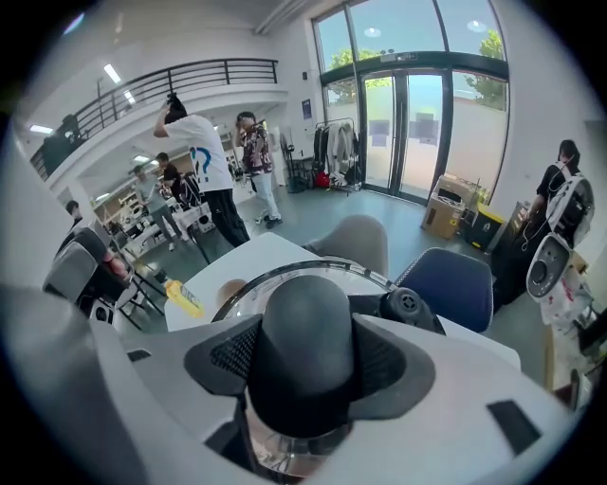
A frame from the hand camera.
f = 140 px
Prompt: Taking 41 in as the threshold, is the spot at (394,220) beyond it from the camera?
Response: Yes

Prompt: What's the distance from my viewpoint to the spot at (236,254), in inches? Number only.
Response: 28

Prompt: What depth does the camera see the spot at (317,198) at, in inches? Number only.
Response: 131

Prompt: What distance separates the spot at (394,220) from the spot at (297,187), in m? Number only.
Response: 2.82

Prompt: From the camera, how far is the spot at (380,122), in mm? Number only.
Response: 2262

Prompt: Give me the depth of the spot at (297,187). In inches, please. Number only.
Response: 158

